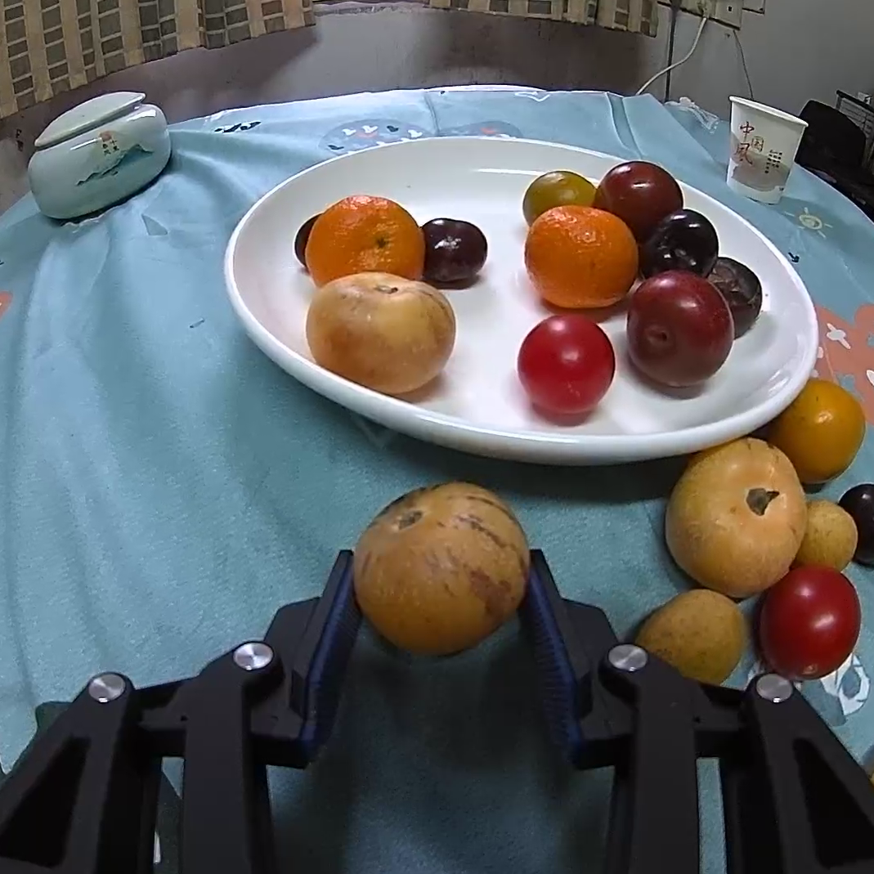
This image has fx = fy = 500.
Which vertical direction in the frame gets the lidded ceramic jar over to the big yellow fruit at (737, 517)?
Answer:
down
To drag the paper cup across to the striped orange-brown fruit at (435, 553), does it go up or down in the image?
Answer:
down
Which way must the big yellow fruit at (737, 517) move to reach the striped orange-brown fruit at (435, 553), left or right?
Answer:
left
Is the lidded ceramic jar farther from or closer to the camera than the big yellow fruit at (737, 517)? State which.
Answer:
farther
